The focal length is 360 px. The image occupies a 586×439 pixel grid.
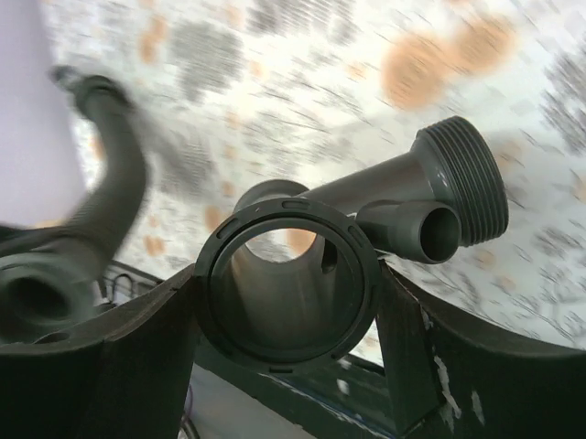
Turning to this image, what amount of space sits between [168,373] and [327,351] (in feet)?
0.199

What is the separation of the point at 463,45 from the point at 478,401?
213mm

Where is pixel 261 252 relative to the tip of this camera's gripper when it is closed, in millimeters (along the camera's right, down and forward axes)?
(-34, 13, 245)

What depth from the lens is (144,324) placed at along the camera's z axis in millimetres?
83

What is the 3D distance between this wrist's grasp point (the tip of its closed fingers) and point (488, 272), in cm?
15.4

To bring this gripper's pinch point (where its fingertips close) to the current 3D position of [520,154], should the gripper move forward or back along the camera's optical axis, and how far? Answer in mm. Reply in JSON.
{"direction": "forward", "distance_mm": 55}

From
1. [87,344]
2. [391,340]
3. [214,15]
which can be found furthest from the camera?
[214,15]

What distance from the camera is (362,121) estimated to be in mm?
269

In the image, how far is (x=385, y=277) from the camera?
123 millimetres

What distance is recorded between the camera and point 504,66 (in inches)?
7.82

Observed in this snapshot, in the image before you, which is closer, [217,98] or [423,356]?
[423,356]

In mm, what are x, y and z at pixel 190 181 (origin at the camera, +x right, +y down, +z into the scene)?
(-131, -54, 459)

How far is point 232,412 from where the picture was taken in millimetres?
547

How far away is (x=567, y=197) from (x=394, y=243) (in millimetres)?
118

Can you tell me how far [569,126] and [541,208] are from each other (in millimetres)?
45

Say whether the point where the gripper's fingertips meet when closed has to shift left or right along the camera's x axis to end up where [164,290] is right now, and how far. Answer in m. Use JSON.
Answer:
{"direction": "left", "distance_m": 0.038}

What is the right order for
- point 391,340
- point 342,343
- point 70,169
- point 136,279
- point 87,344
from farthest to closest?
point 70,169, point 136,279, point 342,343, point 391,340, point 87,344

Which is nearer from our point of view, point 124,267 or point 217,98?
point 217,98

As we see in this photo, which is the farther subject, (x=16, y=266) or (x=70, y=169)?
(x=70, y=169)

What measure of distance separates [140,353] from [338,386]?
32.8 cm

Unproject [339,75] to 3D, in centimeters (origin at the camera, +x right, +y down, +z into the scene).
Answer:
(3.5, -11.3, 27.3)

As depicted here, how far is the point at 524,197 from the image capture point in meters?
0.208

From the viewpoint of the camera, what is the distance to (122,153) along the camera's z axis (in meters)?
0.373

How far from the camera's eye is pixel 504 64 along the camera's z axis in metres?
0.198

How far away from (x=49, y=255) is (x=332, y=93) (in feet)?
0.728

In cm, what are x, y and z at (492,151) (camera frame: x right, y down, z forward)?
(11.9, -4.3, 21.4)

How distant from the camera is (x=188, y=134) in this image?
0.437 m
